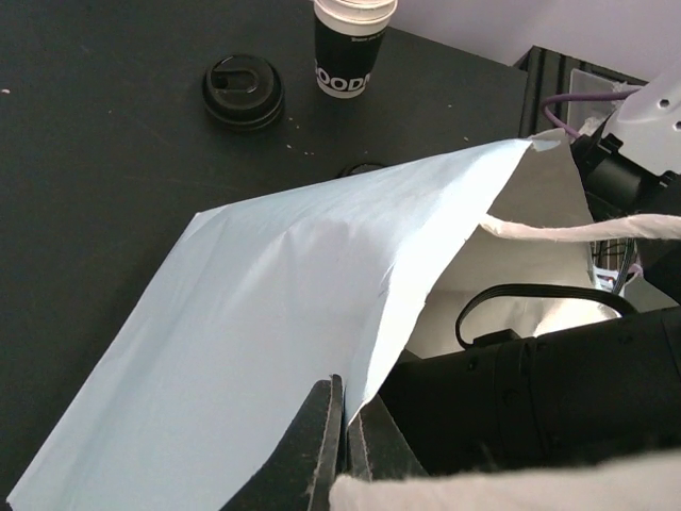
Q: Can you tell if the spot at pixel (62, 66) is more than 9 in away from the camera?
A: Yes
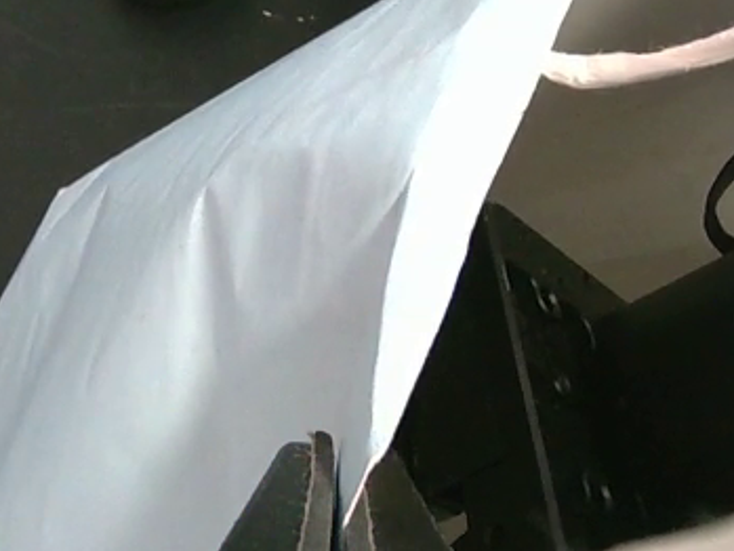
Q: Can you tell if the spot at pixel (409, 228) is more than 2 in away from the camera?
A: Yes
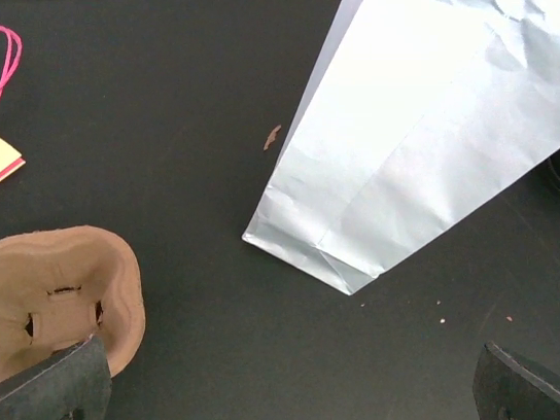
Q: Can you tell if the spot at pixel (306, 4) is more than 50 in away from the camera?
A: No
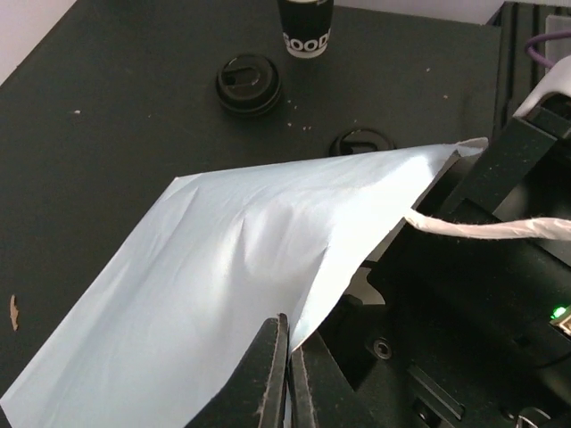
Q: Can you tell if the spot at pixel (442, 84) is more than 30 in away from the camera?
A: No
